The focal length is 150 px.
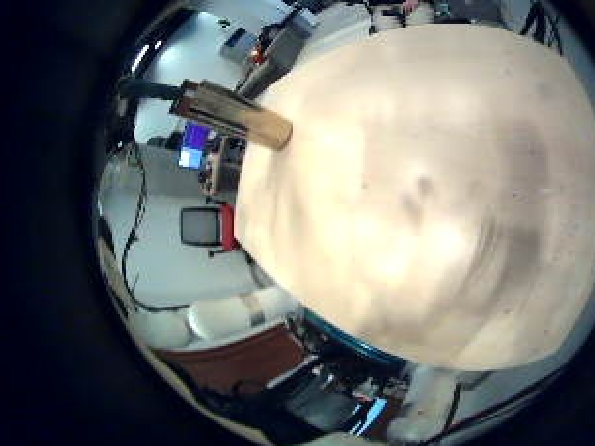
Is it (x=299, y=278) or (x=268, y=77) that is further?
(x=268, y=77)

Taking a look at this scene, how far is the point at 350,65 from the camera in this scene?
22.9cm

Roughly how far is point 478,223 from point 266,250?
1.705 ft

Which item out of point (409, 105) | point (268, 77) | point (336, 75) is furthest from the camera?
point (268, 77)

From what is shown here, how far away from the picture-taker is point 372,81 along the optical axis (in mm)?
191

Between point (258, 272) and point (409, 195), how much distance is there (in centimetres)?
228.4

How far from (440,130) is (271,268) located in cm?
52.9

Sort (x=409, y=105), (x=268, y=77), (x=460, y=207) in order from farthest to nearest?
1. (x=268, y=77)
2. (x=409, y=105)
3. (x=460, y=207)

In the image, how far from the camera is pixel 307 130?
34.0cm

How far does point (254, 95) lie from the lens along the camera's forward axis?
265.5 centimetres

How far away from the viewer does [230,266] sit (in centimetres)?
216.7

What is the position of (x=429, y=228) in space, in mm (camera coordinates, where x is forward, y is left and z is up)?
(149, -175, -17)

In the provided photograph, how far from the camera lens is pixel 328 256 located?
0.965ft

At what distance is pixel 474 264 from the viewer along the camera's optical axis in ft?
0.329

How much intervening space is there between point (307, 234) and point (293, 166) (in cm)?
18.1

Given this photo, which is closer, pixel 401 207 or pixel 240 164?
pixel 401 207

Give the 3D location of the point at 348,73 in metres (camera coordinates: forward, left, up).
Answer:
(0.236, -0.091, 0.369)

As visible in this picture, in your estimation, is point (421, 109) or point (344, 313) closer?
point (421, 109)

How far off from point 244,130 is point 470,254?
0.508 metres

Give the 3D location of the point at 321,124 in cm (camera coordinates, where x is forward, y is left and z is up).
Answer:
(30.3, -4.1, 23.1)

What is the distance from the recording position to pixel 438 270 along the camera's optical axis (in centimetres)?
14.1

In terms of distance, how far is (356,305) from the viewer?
25.2cm

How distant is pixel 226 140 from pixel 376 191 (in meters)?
1.365
